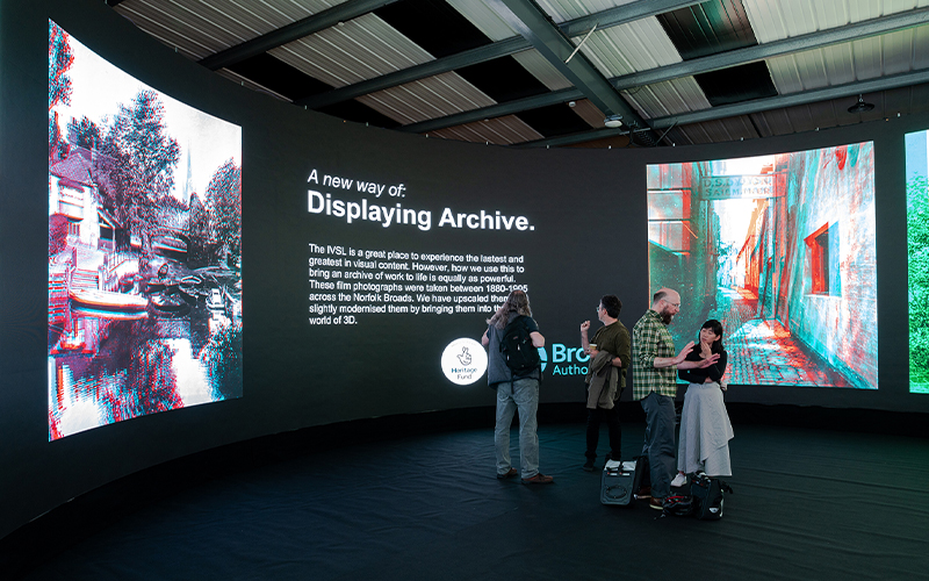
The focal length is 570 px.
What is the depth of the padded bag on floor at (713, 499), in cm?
360.0
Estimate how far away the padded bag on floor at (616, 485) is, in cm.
389.8
